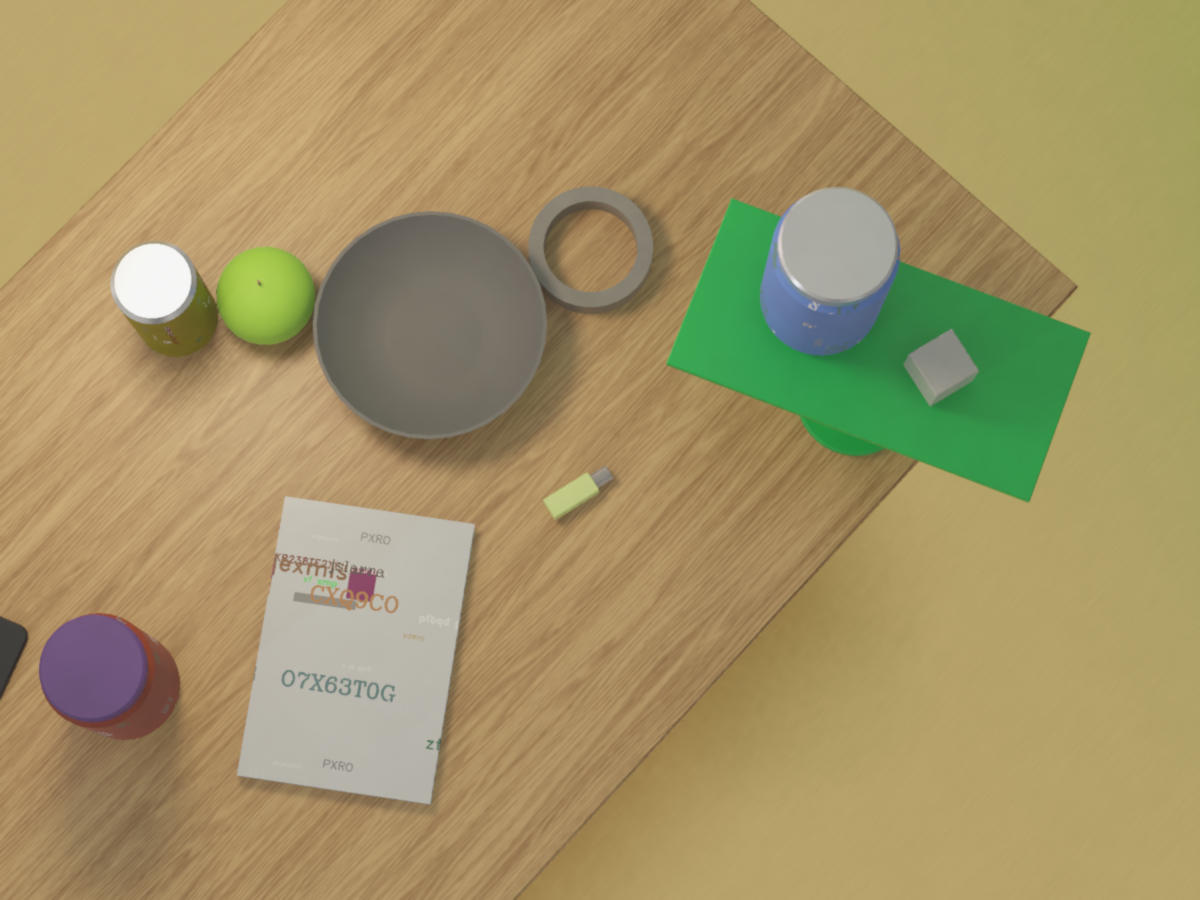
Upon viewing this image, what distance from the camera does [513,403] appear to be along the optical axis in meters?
2.072

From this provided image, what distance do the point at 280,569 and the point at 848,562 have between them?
0.948 m

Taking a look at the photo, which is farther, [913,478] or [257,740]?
[913,478]

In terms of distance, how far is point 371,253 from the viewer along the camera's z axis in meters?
2.065

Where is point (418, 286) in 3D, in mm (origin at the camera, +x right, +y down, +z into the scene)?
(-147, -133, 2086)

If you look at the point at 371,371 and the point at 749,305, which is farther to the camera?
the point at 371,371

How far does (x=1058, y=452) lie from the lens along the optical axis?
2846 millimetres

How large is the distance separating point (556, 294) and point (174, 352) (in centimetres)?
30.9

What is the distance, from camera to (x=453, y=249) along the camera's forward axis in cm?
207.6

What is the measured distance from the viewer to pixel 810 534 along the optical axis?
2.053 m

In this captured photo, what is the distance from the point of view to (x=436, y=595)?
2.032 meters

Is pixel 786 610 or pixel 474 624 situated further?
pixel 786 610

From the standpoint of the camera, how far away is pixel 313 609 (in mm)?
2030

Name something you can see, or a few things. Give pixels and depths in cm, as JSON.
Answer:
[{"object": "bowl", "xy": [429, 325], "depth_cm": 208.0}, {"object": "jar", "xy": [109, 677], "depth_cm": 188.6}]

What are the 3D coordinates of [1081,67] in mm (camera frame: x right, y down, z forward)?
(549, -436, 2929)

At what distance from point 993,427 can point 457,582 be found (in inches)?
17.53

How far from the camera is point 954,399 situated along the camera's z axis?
1.886 m

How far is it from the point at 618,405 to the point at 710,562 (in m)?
0.147
